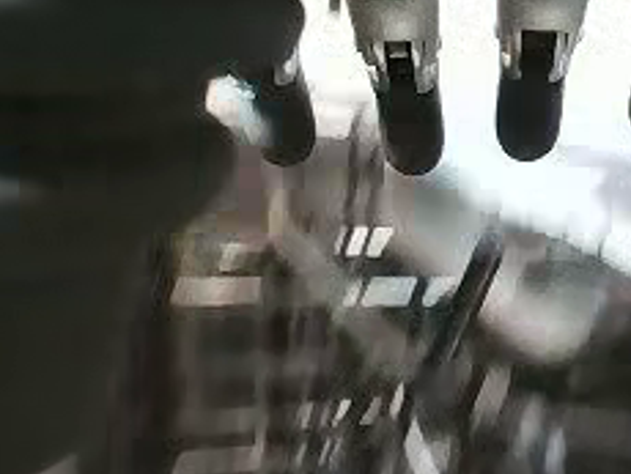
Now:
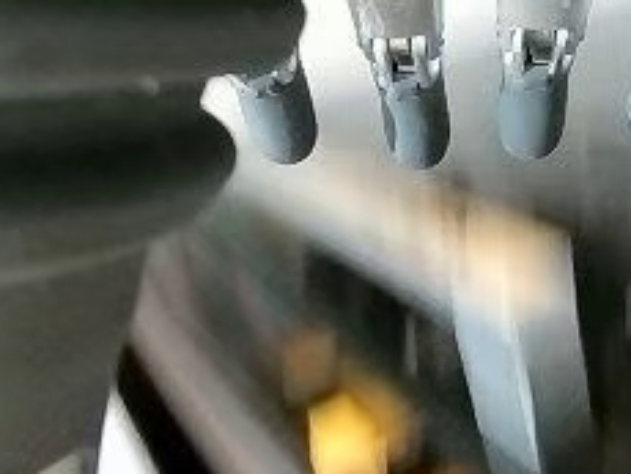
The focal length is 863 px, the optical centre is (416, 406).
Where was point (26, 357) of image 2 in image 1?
on the gripper
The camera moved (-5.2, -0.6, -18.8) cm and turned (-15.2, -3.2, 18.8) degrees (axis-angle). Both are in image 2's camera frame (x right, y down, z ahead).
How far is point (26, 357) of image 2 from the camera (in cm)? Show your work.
In image 1: it moves with the camera, so can't triangulate
Estimated depth ~ 6.6 cm
